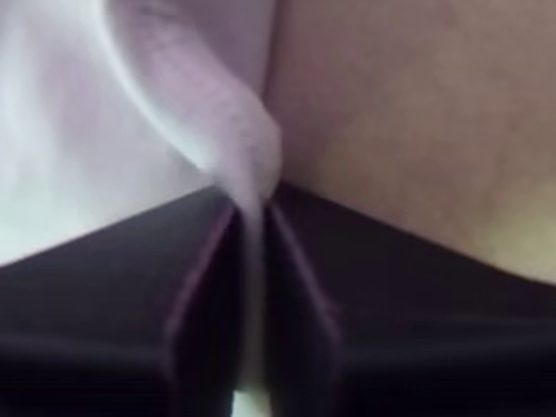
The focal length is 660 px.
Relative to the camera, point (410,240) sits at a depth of 7 centimeters.
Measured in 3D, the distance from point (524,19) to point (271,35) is 4 centimeters.
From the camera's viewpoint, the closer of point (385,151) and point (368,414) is point (368,414).
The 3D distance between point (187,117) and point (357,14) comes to 3 centimeters.
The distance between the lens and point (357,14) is 10 centimeters.
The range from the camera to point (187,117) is 10 centimeters.
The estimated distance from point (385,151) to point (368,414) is 7 centimeters.
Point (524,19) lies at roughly 9 centimeters from the camera.
